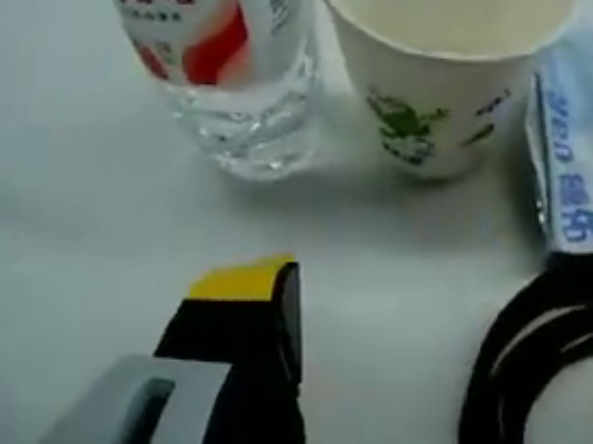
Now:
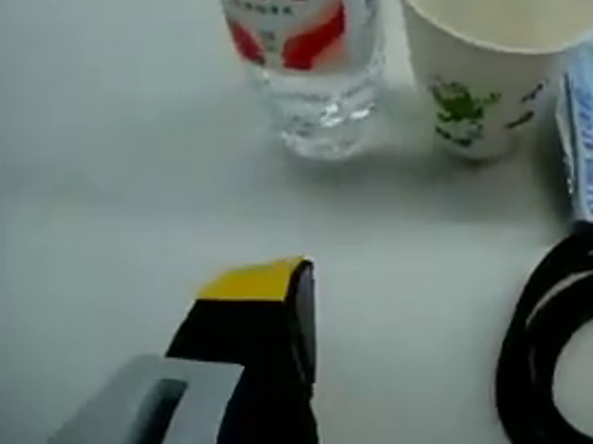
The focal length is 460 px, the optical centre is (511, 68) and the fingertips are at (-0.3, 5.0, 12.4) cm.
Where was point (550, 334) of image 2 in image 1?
[520, 383]
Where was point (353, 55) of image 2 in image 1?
[262, 66]
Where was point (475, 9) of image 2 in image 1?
[420, 6]
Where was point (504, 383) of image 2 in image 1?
[468, 437]
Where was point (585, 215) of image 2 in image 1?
[560, 245]
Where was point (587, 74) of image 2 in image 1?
[562, 74]
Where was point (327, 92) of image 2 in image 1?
[246, 109]
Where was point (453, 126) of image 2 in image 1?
[400, 143]
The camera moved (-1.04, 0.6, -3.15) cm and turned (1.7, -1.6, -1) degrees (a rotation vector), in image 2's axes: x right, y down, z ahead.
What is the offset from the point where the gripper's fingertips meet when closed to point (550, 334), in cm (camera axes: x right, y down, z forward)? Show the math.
Same point in image 1: (520, 383)
Lens distortion: too large to triangulate
Estimated depth ≈ 15.1 cm
Right of the camera ≈ 1.5 cm
Down from the camera ≈ 9.9 cm
From the fingertips = (right, down, depth) − fingertips = (1.5, 9.9, 15.1) − (-0.3, 5.0, 12.4) = (1.8, 4.9, 2.7) cm
Between the fingers? no
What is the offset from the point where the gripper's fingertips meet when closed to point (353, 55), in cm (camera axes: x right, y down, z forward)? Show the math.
Same point in image 1: (262, 66)
Lens distortion: too large to triangulate
Estimated depth ≈ 14.5 cm
Right of the camera ≈ -5.2 cm
Down from the camera ≈ -0.4 cm
From the fingertips = (right, down, depth) − fingertips = (-5.2, -0.4, 14.5) − (-0.3, 5.0, 12.4) = (-4.9, -5.4, 2.1) cm
Between the fingers? no
